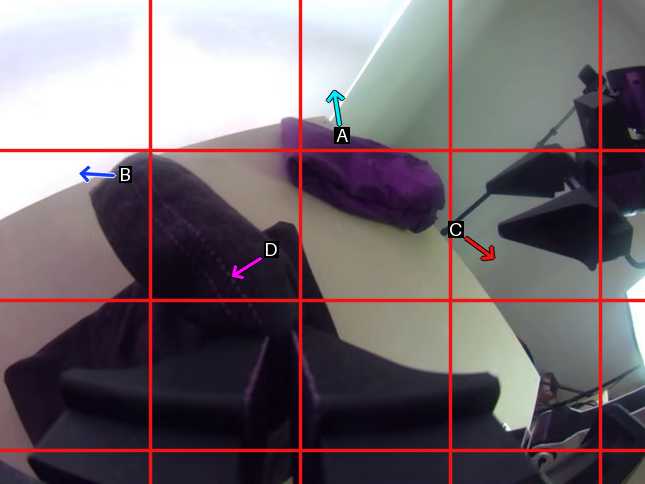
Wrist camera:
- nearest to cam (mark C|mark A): Mark A.
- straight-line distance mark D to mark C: 1.91 m.
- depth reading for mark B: 0.37 m.
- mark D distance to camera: 0.09 m.
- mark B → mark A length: 0.68 m.
